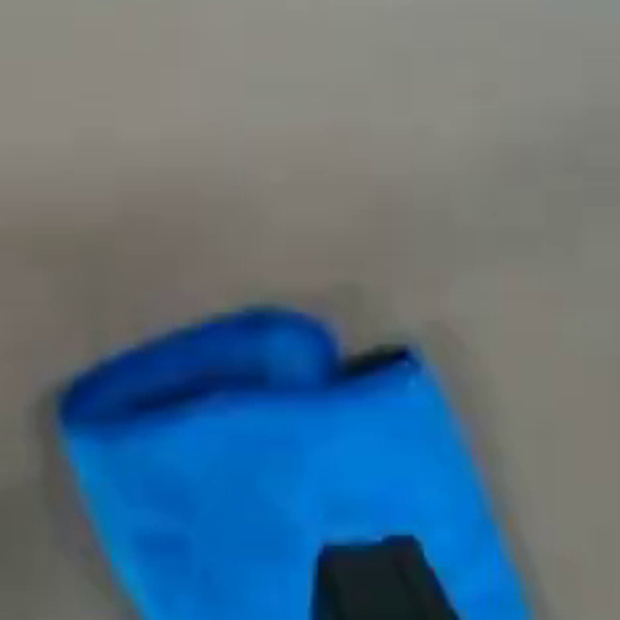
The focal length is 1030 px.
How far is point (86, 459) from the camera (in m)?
0.27
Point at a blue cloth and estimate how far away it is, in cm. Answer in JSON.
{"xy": [231, 451], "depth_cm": 27.7}
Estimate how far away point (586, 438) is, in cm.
31.4
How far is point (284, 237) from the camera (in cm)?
30.3
